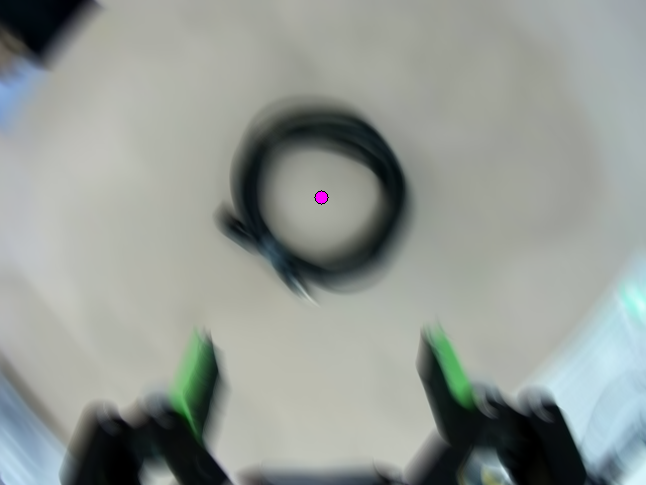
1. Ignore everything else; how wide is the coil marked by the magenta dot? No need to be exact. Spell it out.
Fourteen centimetres
